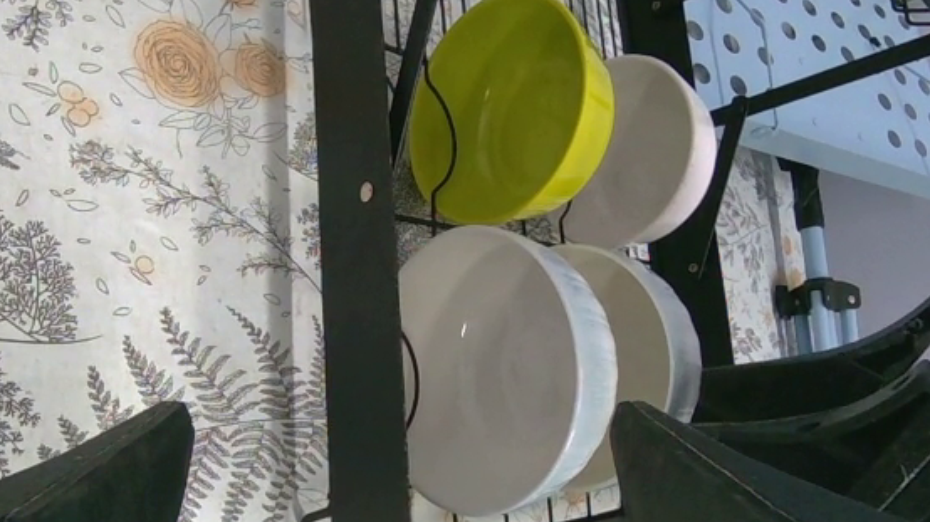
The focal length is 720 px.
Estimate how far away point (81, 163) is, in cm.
27.8
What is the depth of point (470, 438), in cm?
31.2
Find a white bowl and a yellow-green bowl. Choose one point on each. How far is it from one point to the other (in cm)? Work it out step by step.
White bowl: pixel (504, 318), depth ≈ 30.4 cm
Yellow-green bowl: pixel (519, 74), depth ≈ 36.1 cm
Gap in the image plane ≈ 12.3 cm
Depth gap = 36.1 - 30.4 = 5.7 cm
Total distance = sqrt(gap in the image plane^2 + depth gap^2) = sqrt(12.3^2 + 5.7^2) = 13.6 cm
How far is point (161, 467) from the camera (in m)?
0.130
